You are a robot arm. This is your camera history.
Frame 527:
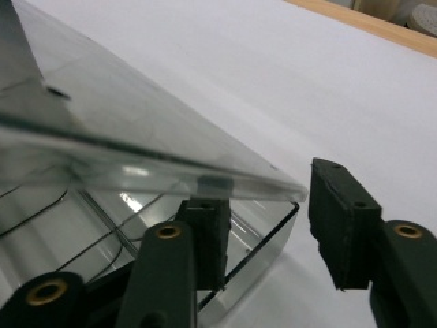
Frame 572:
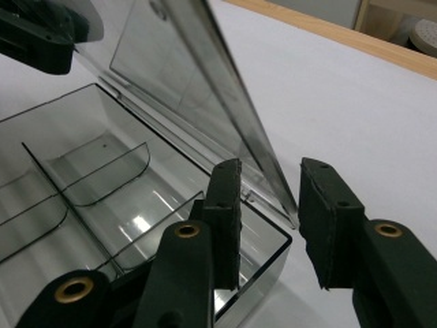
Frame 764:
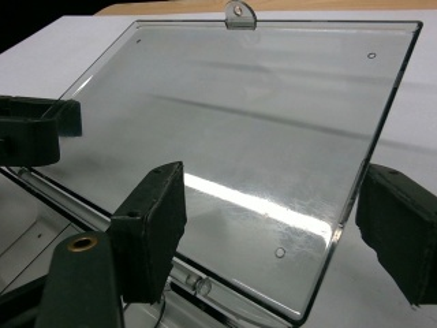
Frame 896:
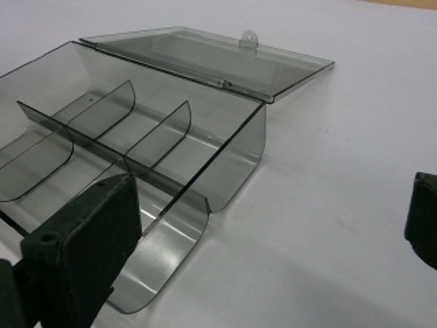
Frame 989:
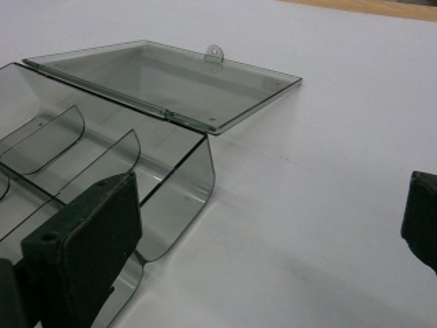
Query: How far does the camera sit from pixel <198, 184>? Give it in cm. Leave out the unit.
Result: 15.8
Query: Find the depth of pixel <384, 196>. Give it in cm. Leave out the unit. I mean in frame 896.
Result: 16.2
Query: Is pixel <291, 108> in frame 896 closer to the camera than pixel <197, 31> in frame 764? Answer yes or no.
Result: Yes
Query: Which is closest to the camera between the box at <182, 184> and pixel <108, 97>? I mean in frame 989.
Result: box at <182, 184>
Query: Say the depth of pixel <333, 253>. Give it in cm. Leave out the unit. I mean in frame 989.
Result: 14.3
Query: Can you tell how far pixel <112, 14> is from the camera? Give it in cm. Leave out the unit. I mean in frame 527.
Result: 37.0
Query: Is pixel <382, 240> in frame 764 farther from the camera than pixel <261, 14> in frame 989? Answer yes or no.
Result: No
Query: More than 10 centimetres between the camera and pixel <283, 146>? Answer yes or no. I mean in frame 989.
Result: Yes
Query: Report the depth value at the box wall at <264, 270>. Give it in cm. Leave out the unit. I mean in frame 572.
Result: 12.1
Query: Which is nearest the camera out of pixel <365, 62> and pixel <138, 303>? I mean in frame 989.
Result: pixel <138, 303>
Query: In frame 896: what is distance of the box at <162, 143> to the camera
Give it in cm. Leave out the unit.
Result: 20.6
